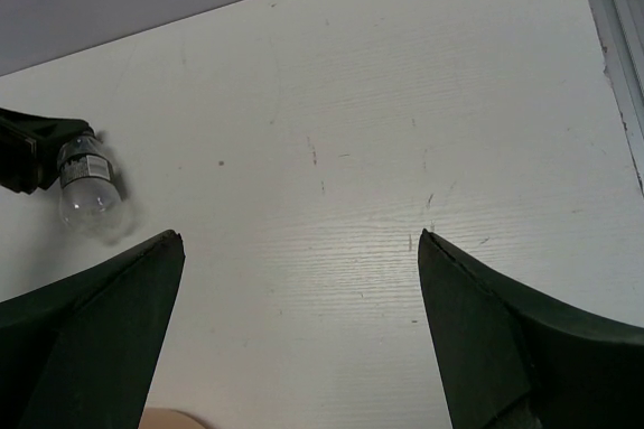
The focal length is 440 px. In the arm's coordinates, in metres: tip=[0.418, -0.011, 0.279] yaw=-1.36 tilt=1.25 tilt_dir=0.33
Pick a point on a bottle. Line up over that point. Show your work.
Bottle: at (90, 203)
Spot straight below the gripper: (415, 308)
Error right in the picture ≈ -0.341 m
Error up in the picture ≈ 0.117 m
Picture right, in the arm's axes = (cos(yaw), sin(yaw)) = (cos(-1.36), sin(-1.36)) = (0.209, -0.978)
Picture up, in the arm's axes = (-sin(yaw), cos(yaw)) = (0.978, 0.209)
Move = error right * picture right + error up * picture up = -0.341 * (0.209, -0.978) + 0.117 * (0.978, 0.209) = (0.043, 0.358) m
Goal = tip + move = (0.418, -0.011) + (0.043, 0.358) = (0.461, 0.347) m
Length of the move = sqrt(0.043^2 + 0.358^2) = 0.361 m
Already lined up (within 0.02 m)? 0.361 >= 0.02, so no
